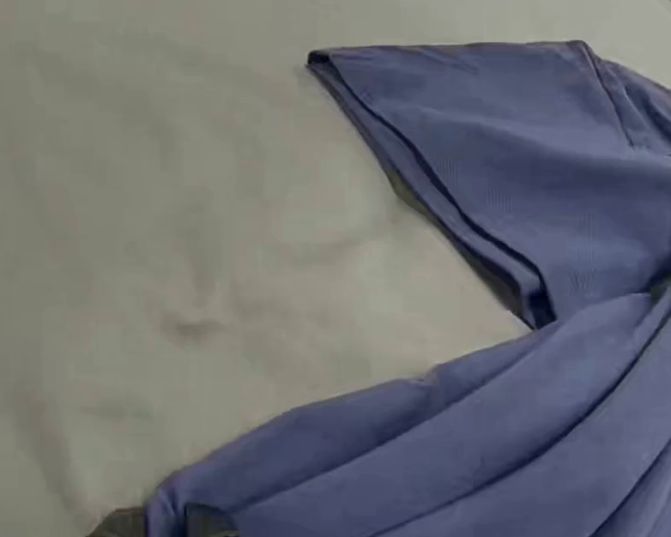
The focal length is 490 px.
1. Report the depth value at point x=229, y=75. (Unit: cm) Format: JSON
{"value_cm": 21.2}
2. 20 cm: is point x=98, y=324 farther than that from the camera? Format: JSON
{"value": false}
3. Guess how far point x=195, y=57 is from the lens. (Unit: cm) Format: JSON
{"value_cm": 21.5}
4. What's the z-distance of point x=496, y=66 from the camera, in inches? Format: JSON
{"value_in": 12.7}
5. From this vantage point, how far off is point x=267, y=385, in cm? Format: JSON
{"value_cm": 13.1}
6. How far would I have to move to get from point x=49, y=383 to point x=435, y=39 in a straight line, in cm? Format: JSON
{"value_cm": 29.1}
